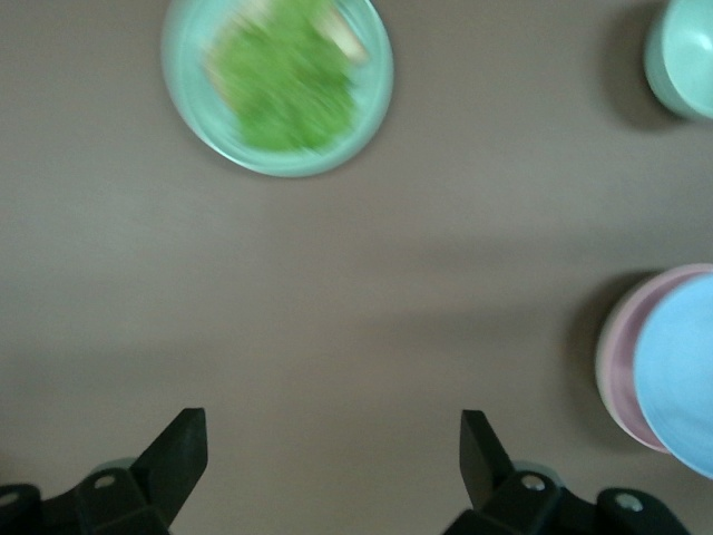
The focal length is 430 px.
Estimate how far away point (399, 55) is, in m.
0.418
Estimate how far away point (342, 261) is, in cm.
43.5
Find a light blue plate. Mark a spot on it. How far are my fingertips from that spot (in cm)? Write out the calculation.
Where the fingertips would meet: at (332, 435), depth ≈ 16.4 cm
Light blue plate: at (674, 348), depth ≈ 43.0 cm
Ahead = object depth - fingertip depth = 43.0 - 16.4 = 26.6 cm
Right of the fingertips ≈ 32.6 cm
Down from the fingertips ≈ 1.4 cm
Total distance = √(ahead² + right² + down²) = √(26.6² + 32.6² + 1.4²) = 42.1 cm
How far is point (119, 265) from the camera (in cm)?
41.9
